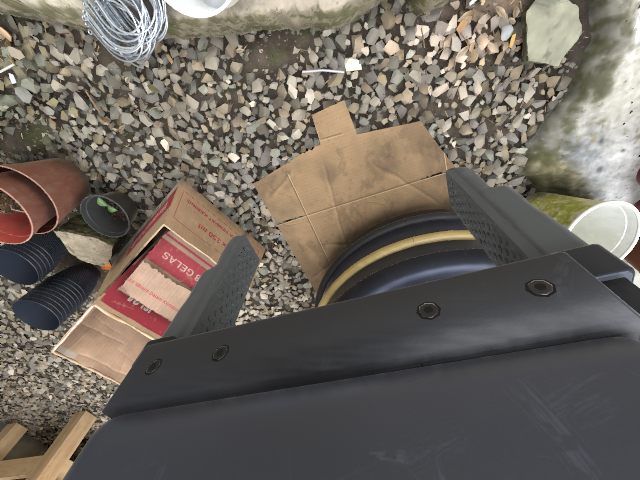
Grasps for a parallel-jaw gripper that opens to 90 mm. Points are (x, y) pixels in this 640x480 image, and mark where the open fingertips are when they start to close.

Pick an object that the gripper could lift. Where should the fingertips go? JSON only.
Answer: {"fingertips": [[177, 94], [186, 117]]}

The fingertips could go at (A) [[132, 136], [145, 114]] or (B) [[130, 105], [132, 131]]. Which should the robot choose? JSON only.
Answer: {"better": "B", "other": "slips"}

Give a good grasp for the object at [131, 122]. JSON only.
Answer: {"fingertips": [[123, 129], [136, 106]]}

